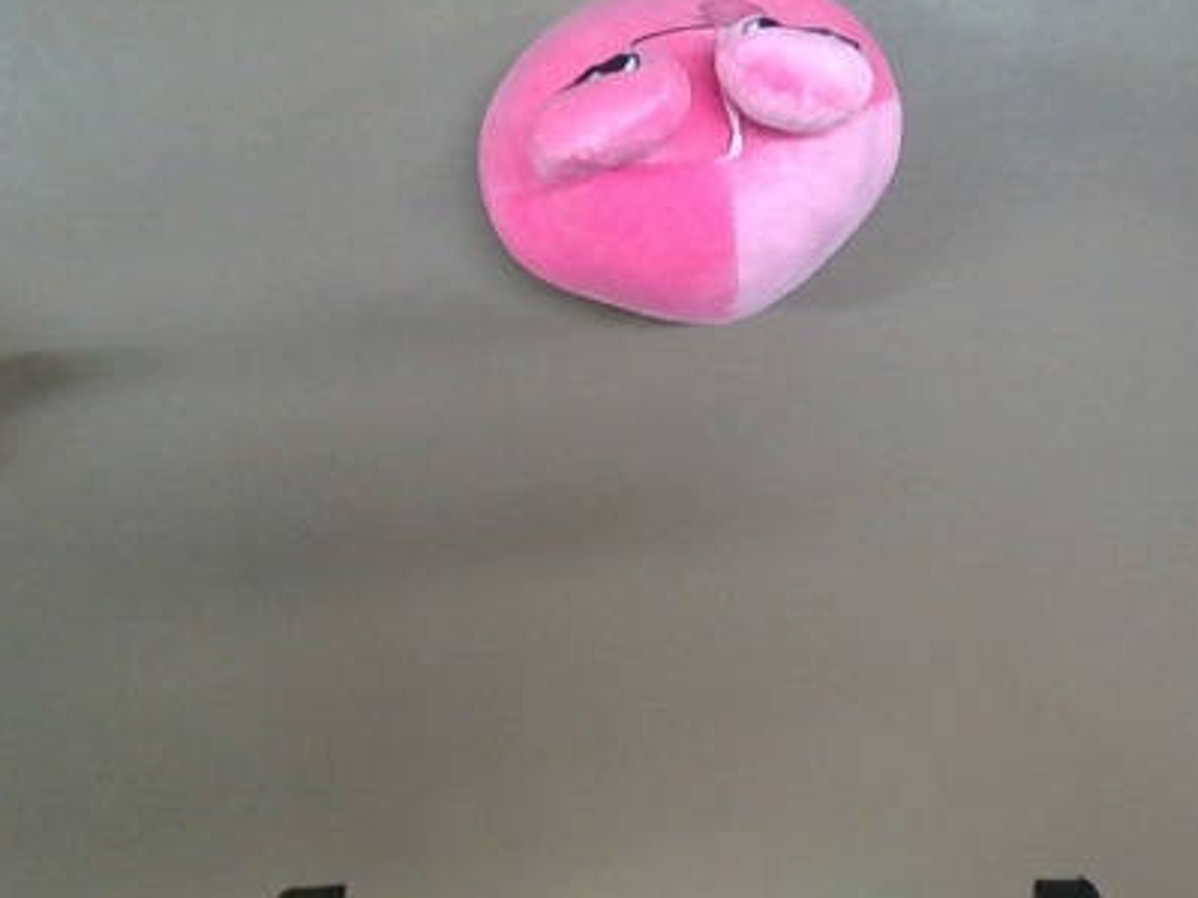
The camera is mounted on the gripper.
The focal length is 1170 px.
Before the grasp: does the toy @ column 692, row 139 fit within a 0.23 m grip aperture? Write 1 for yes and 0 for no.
1

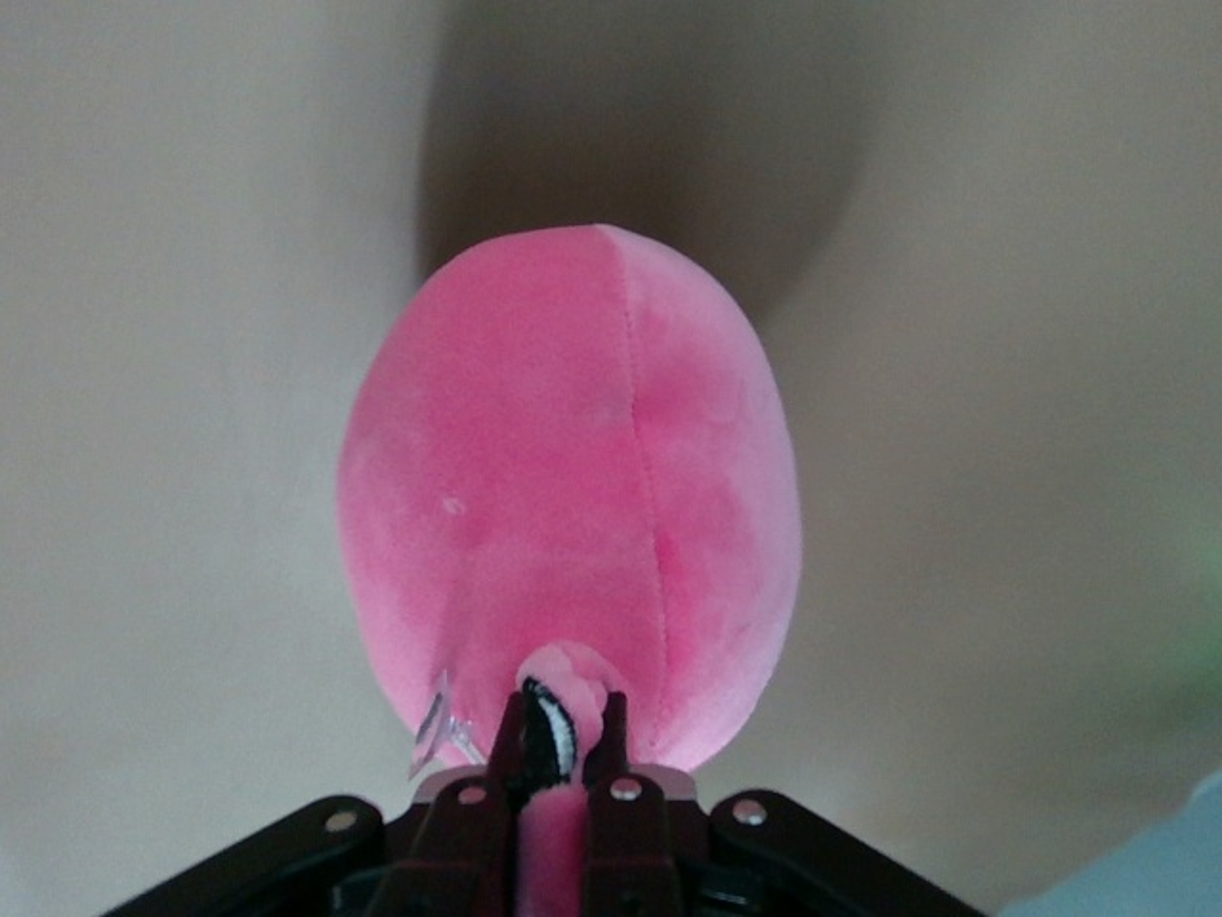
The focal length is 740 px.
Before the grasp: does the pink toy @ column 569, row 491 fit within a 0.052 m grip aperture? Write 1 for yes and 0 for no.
0

